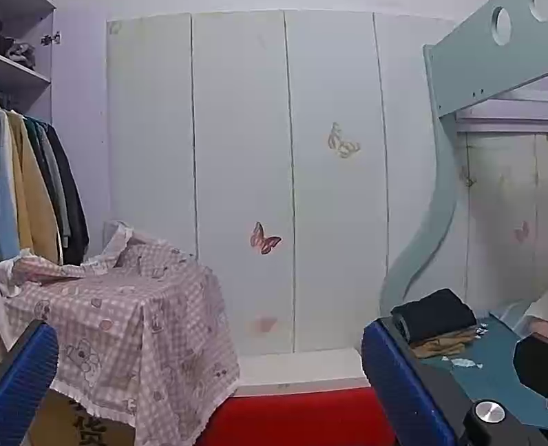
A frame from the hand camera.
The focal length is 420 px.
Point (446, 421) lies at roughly 0.08 m from the camera.
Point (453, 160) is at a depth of 1.71 m.
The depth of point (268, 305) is 1.76 m.
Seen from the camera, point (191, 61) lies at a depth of 1.68 m.
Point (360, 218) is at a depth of 1.75 m.
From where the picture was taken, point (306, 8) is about 1.69 m away.
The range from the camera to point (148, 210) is 1.71 m.
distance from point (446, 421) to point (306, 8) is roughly 1.88 m
